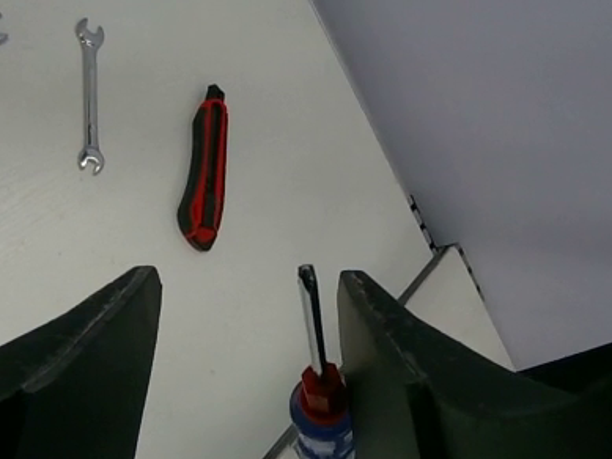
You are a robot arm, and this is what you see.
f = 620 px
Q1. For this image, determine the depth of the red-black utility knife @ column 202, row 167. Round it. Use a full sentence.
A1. The red-black utility knife @ column 202, row 167 lies at roughly 54 centimeters from the camera.

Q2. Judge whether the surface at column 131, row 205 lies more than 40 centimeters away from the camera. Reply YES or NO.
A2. YES

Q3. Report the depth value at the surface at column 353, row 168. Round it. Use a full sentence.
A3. The estimated depth of the surface at column 353, row 168 from the camera is 72 centimeters.

